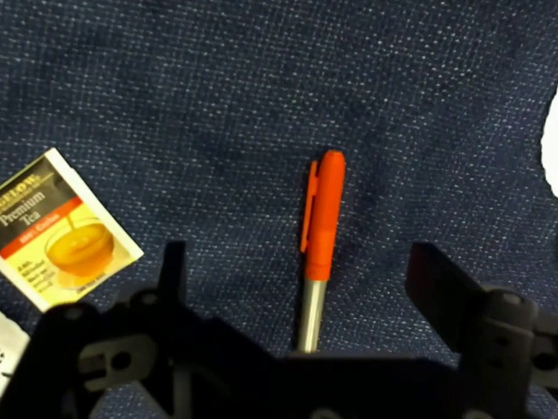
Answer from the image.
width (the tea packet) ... 6 centimeters
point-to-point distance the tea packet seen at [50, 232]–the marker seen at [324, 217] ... 13 centimeters
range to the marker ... 20 centimeters
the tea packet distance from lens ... 19 centimeters
